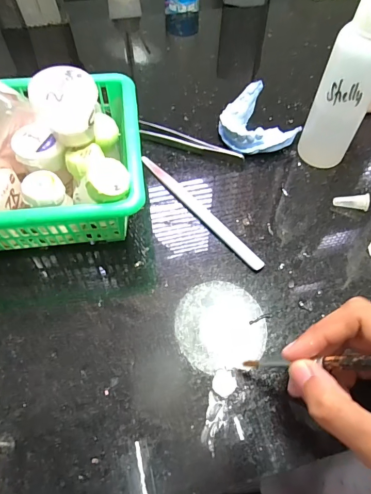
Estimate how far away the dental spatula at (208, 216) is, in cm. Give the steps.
Opposite edges: (141, 157), (261, 269)
Actual size ≈ 12.7 cm
Size in pixels = √((261 - 141)² + (269 - 157)²) = 164 px
Focal length ≈ 360 px
Distance = focal length · actual size / size in pixels = 360 · 12.7 / 164 = 27.9 cm
